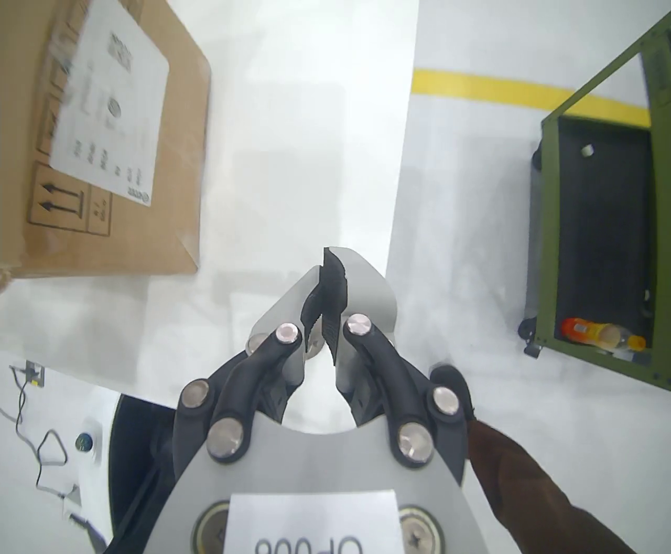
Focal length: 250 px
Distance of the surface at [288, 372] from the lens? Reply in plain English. In this image, the depth of the surface at [288, 372] is roughly 3.2in.
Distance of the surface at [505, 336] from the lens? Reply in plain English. In this image, the depth of the surface at [505, 336] is roughly 30.4in.
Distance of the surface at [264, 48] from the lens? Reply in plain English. In this image, the depth of the surface at [264, 48] is roughly 11.1in.
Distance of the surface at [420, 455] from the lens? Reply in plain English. In this image, the depth of the surface at [420, 455] is roughly 2.1in.
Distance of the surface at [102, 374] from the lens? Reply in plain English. In this image, the depth of the surface at [102, 374] is roughly 11.0in.
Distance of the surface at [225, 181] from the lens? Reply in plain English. In this image, the depth of the surface at [225, 181] is roughly 10.6in.
